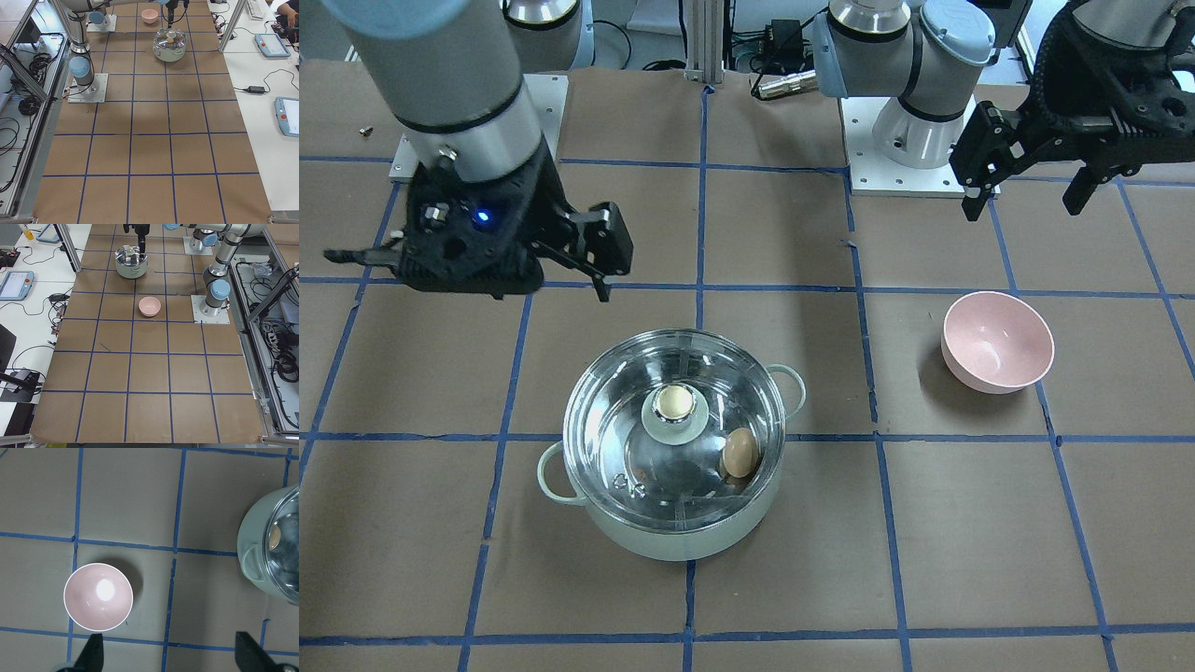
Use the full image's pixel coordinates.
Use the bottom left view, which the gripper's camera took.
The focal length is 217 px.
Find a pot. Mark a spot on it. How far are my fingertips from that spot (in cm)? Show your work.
Where the fingertips would meet: pixel (167, 638), depth ≈ 16.0 cm
Pot: pixel (247, 537), depth ≈ 44.1 cm
Ahead = object depth - fingertip depth = 44.1 - 16.0 = 28.1 cm
Right of the fingertips ≈ 18.5 cm
Down from the fingertips ≈ -10.5 cm
Total distance = sqrt(ahead^2 + right^2 + down^2) = sqrt(28.1^2 + 18.5^2 + (-10.5)^2) = 35.2 cm
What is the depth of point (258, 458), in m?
0.502
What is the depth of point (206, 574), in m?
0.526
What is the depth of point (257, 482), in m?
0.506
